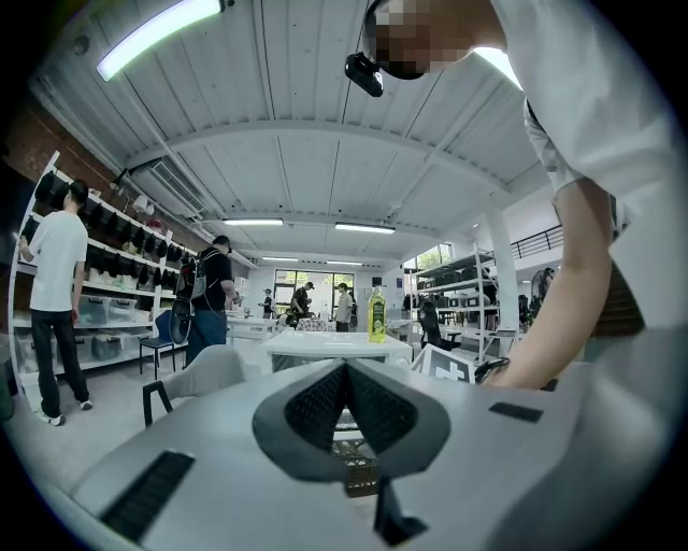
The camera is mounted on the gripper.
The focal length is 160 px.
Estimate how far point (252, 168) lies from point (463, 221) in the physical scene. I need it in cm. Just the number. 392
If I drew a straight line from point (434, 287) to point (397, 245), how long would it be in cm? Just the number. 192
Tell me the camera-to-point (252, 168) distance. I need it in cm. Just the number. 192
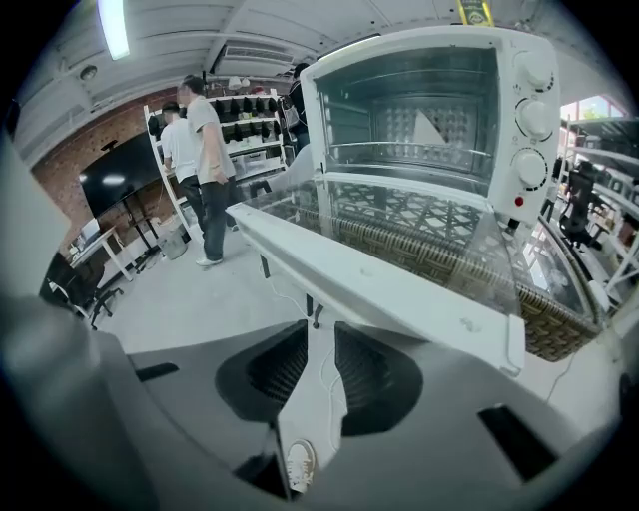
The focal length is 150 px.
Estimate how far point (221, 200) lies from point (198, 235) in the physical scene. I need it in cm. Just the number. 123
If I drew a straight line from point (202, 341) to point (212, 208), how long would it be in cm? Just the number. 96
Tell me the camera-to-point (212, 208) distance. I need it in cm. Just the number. 100
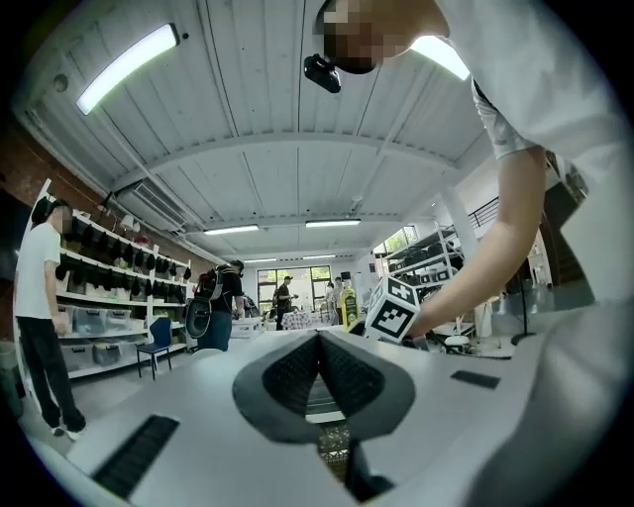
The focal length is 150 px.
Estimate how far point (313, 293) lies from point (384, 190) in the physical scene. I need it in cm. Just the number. 344
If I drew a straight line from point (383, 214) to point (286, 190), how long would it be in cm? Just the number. 254
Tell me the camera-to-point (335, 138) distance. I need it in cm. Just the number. 151
